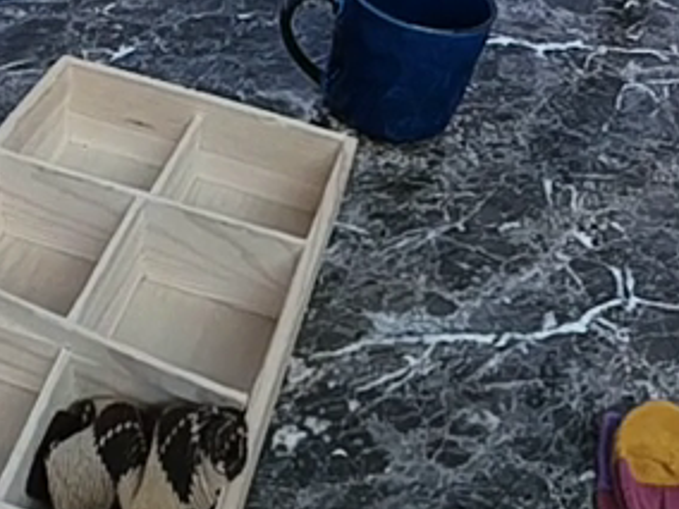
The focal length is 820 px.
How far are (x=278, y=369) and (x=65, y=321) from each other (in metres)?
0.08

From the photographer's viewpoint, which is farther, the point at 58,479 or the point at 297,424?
the point at 297,424

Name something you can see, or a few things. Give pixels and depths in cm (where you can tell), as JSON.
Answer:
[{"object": "wooden tray", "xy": [280, 314]}, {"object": "dark blue mug", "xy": [400, 44], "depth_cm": 42.9}]

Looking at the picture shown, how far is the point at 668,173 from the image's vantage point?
531 millimetres

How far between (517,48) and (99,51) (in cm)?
30.7

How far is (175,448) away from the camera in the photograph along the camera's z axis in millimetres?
256

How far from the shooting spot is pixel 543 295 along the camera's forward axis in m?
0.43

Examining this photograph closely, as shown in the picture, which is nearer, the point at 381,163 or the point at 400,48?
the point at 400,48

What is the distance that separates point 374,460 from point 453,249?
0.458 feet

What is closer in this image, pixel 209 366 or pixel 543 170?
pixel 209 366

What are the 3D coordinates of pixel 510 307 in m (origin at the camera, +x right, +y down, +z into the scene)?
(0.088, 0.027, 0.415)

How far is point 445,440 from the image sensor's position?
1.156 ft

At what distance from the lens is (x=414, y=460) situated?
342 mm

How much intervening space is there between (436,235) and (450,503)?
159 millimetres

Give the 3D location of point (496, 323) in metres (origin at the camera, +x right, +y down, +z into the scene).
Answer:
(0.078, 0.035, 0.405)

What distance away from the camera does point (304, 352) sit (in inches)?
14.58

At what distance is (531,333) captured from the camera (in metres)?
0.41

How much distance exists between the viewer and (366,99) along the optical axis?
46.5cm
